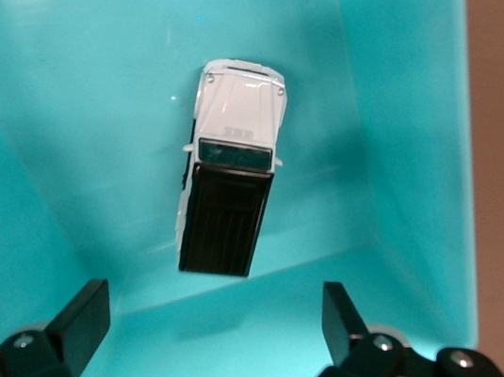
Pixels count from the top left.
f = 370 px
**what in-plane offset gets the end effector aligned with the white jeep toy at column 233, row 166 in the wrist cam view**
0.01 m to the right, 0.05 m up

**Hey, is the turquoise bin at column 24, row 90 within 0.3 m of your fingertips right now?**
yes

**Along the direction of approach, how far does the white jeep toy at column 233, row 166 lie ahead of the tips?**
0.04 m

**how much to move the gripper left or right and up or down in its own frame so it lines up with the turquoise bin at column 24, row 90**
0.12 m to the left, 0.09 m up

